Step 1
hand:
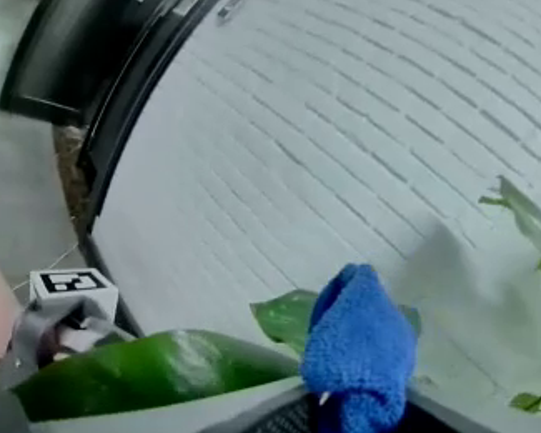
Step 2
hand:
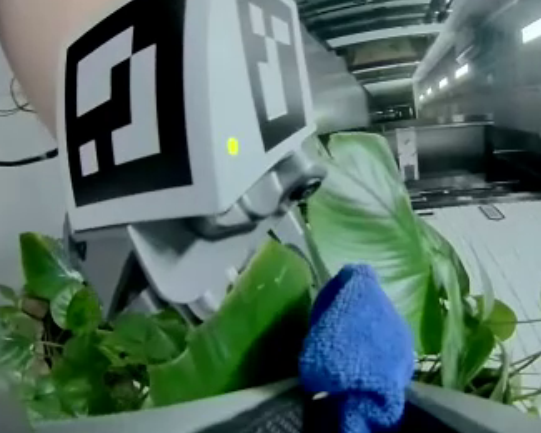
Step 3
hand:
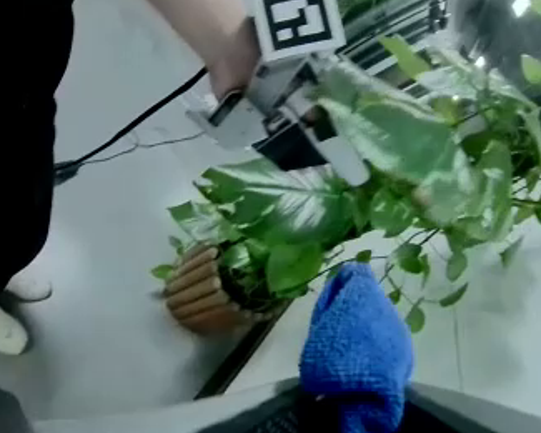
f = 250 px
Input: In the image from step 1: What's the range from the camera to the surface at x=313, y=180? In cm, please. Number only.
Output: 64.5
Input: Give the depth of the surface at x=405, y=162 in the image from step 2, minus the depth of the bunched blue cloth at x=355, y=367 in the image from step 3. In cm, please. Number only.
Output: 297.6
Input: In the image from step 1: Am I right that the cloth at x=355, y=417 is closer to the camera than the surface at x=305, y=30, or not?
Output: yes
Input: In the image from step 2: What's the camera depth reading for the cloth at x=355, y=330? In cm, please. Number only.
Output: 7.3
